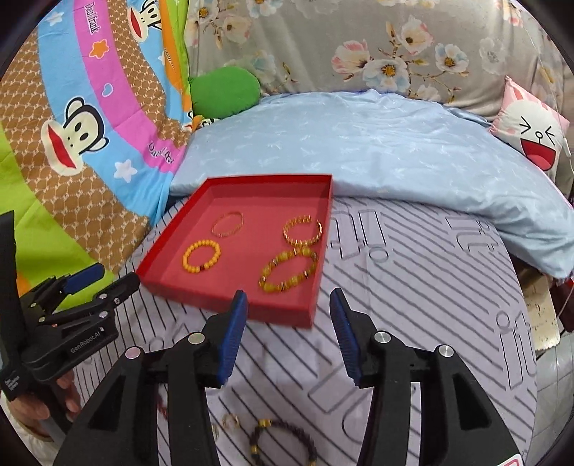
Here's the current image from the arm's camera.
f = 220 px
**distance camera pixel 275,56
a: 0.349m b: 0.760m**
b

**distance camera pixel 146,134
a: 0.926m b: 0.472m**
b

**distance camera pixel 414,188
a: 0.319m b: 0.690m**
a

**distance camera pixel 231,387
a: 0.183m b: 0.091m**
a

